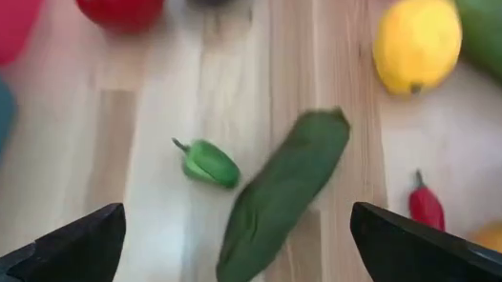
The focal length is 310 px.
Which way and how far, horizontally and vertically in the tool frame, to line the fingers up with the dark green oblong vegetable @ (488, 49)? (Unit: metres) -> Right by 0.171 metres and up by 0.059 metres.
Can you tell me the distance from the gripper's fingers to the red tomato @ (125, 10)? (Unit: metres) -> 0.173 metres.
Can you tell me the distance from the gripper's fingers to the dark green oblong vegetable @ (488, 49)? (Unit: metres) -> 0.215 metres.
